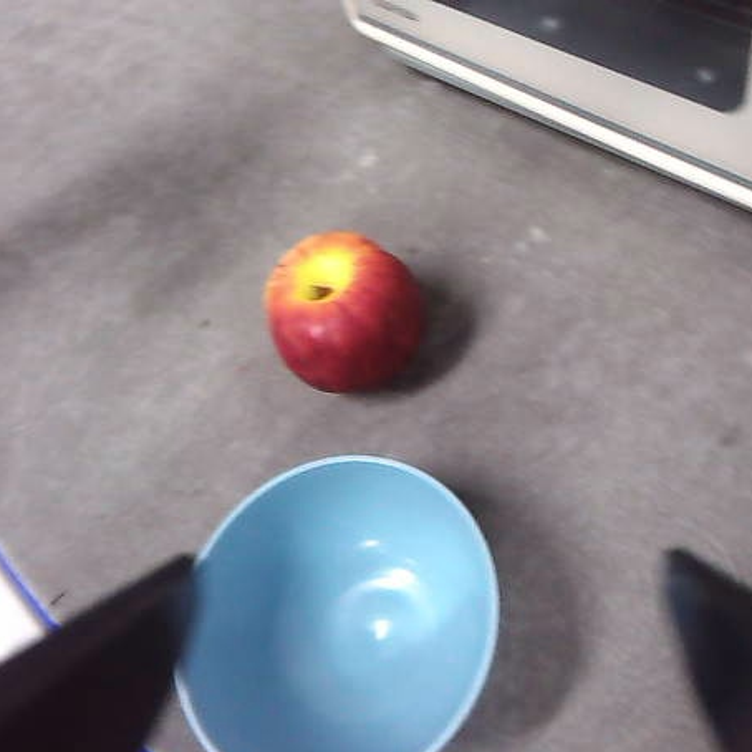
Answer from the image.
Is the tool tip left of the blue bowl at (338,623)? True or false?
false
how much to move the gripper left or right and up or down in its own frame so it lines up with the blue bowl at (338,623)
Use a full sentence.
The alignment correction needed for the blue bowl at (338,623) in the end effector's frame is 4.0cm left and 13.3cm down.
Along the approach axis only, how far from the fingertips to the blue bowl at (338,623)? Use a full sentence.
Measured along the approach axis, the fingertips are short of the blue bowl at (338,623) by 15.6cm.
